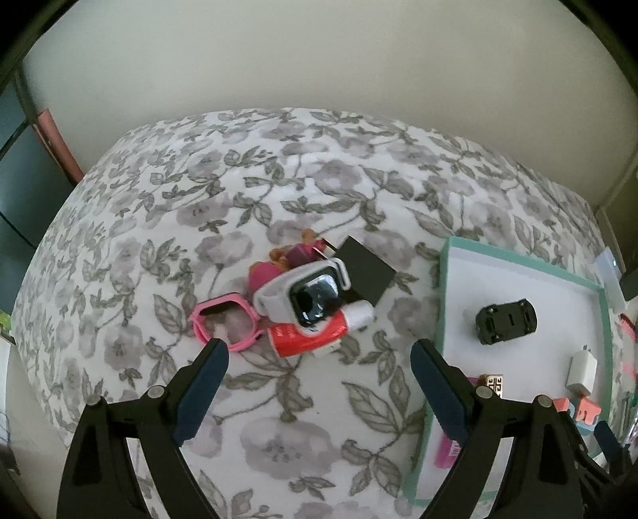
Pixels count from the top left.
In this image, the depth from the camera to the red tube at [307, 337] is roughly 15.6 cm.
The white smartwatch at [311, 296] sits 14.7 cm from the camera.
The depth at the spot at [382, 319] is 20.3 cm.
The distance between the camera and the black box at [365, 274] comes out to 18.8 cm.
